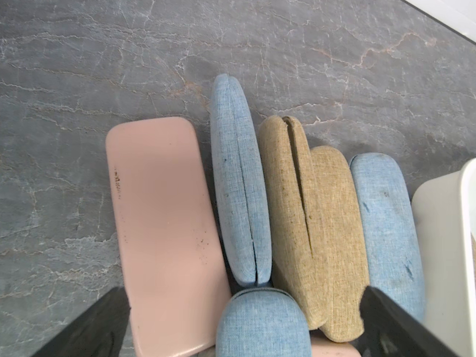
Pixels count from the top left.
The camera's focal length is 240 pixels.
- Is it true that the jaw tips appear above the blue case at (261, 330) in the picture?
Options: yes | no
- yes
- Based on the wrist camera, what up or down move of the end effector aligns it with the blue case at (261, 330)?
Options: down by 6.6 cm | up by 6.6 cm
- down by 6.6 cm
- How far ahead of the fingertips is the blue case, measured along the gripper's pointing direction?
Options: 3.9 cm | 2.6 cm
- 2.6 cm
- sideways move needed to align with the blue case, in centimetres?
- right by 1.0 cm
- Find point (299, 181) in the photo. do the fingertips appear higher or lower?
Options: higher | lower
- lower
